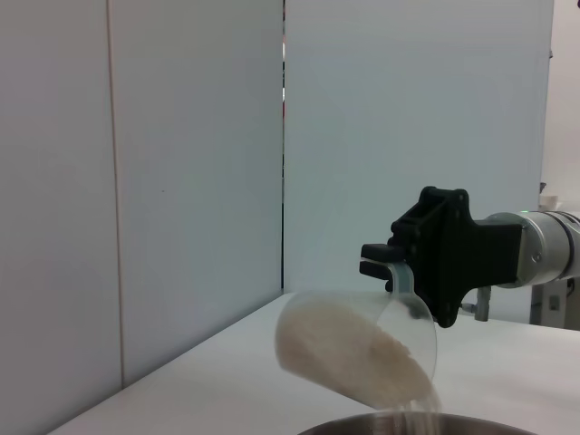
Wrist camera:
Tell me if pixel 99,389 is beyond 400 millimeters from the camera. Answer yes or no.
yes
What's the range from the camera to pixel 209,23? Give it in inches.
I'd say 28.2 inches.
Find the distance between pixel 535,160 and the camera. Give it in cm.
Roughly 78.8 centimeters.
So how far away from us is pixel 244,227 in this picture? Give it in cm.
Roughly 83.7 centimeters from the viewpoint.
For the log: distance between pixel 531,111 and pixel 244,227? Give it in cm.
My estimate is 44.2 centimeters.
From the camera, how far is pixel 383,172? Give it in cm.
Approximately 87.8 centimeters.
